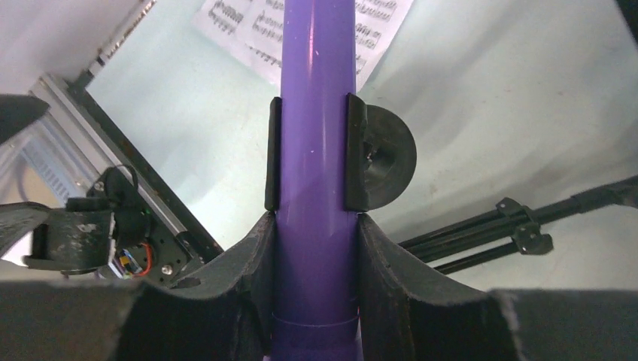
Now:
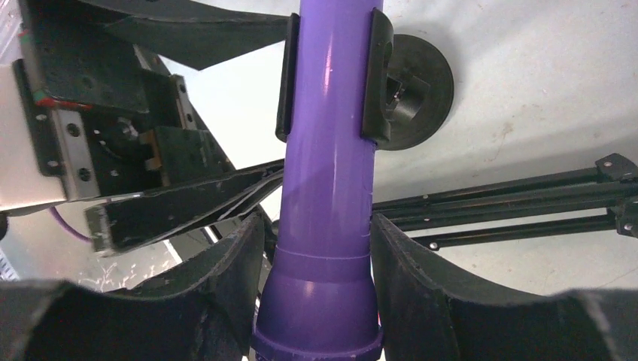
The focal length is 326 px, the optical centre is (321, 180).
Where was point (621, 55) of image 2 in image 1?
[491, 132]
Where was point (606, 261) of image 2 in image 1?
[524, 277]
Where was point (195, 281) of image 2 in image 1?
on the gripper
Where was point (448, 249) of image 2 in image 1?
hidden
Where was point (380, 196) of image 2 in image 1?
hidden
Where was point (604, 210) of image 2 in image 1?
[509, 239]
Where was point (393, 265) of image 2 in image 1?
on the gripper
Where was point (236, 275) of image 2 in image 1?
on the gripper
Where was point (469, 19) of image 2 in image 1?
hidden
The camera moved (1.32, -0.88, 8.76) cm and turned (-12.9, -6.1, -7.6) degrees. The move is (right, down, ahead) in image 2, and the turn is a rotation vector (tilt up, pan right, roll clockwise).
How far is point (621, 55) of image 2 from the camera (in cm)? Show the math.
In image 1: (491, 132)
Lens distortion: small
With the camera's turn undone = (491, 132) rotated by (12.9, 6.1, 7.6) degrees = (560, 76)
Disparity in x = 560 − 621 = -61 px
Pixels from centre = 560 − 321 = 239 px
Depth = (focal length × move right − pixels from centre × move ahead) / disparity = (326 × 1.32 − 239 × 8.76) / (-61) = (430.32 − 2093.64) / (-61) = -1663.32 / (-61) = 27.3 cm
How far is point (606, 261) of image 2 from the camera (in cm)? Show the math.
In image 1: (524, 277)
Lens distortion: small
With the camera's turn undone = (524, 277) rotated by (12.9, 6.1, 7.6) degrees = (553, 234)
Disparity in x = 553 − 606 = -53 px
Pixels from centre = 553 − 321 = 232 px
Depth = (focal length × move right − pixels from centre × move ahead) / disparity = (326 × 1.32 − 232 × 8.76) / (-53) = (430.32 − 2032.32) / (-53) = -1602 / (-53) = 30.2 cm
